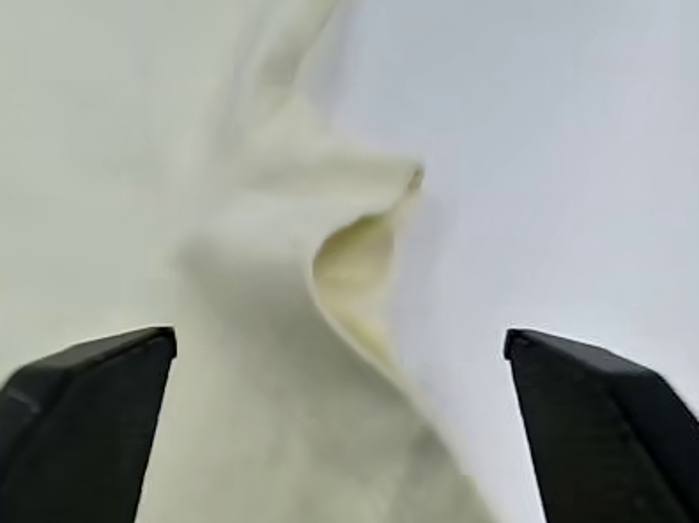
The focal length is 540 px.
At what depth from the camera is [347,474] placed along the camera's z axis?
0.402 feet

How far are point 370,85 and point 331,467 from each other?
12.1 cm

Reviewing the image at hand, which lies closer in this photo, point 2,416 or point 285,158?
point 2,416

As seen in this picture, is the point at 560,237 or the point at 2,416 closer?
the point at 2,416

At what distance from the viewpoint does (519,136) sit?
0.167 metres

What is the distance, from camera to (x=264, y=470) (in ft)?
0.407

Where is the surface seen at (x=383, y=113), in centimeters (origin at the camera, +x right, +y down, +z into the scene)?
(1.1, -4.6, 17.4)

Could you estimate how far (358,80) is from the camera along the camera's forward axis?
0.182 meters

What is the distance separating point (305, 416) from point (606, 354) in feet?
0.236

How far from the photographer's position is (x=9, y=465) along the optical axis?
55 mm

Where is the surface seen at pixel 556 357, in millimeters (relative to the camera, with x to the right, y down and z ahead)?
(31, 15, 80)

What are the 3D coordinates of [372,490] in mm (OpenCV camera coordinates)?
(5, 53, 120)

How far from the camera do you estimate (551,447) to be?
8.3cm

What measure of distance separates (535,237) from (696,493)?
10.2 cm

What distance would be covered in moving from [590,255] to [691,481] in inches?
3.87

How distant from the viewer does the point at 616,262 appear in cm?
14.4

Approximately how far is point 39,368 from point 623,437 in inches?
2.92

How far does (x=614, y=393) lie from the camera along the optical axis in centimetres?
6.5

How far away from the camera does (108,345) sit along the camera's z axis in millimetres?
86
